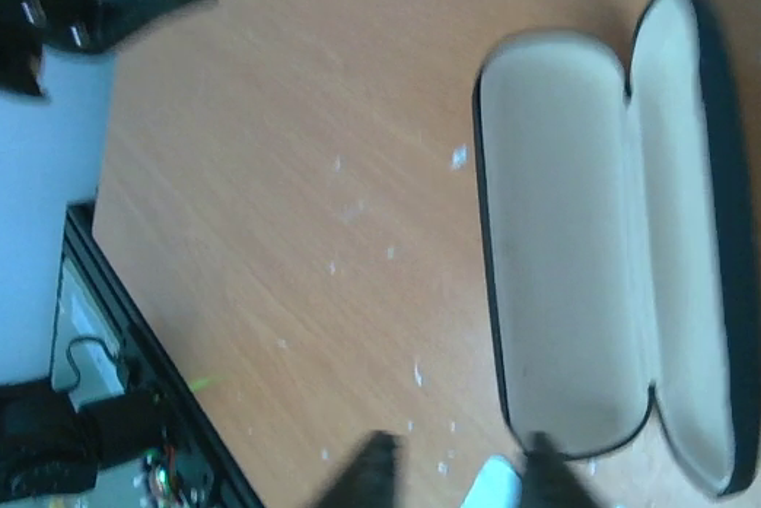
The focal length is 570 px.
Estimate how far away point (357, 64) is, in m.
0.322
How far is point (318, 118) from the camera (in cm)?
34.9
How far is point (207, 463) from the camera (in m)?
0.470
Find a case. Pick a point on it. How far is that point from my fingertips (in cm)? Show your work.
Where the fingertips would meet: at (460, 451), depth ≈ 9.6 cm
Case: at (615, 180), depth ≈ 21.9 cm
Forward = object depth - fingertip depth = 21.9 - 9.6 = 12.3 cm
Right of the fingertips ≈ 6.2 cm
Down from the fingertips ≈ -6.2 cm
Distance = √(forward² + right² + down²) = √(12.3² + 6.2² + (-6.2)²) = 15.1 cm
